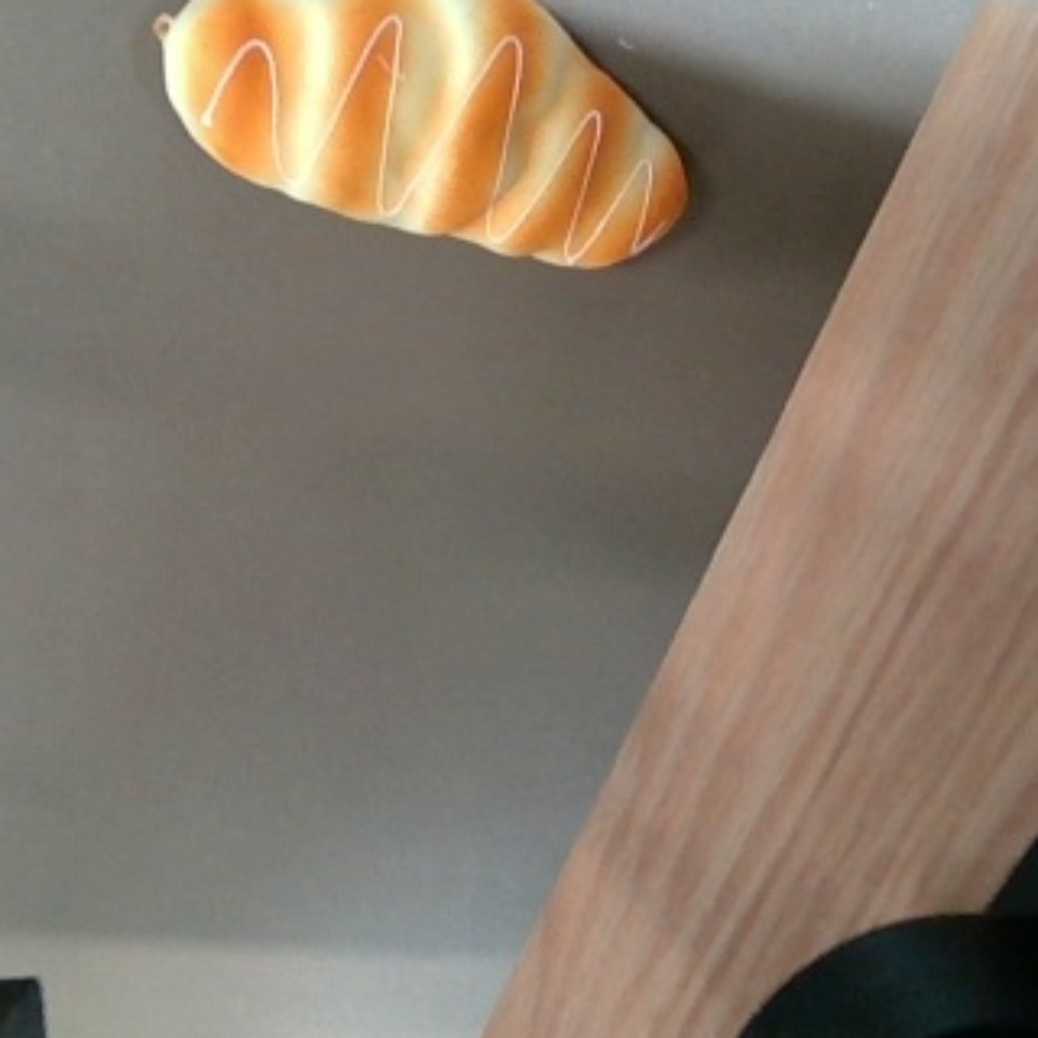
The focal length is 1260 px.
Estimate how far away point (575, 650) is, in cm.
43.0
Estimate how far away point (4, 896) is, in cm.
43.1
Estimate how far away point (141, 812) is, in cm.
42.5
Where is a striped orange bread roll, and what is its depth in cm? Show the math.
Location: (423, 115)
Edge pixels: (158, 35), (682, 162)
Size in pixels = sqrt((682 - 158)**2 + (162 - 35)**2) = 539 px
Physical size ~ 13.2 cm
Distance = focal length * physical size / size in pixels = 1260 * 13.2 / 539 = 30.9 cm
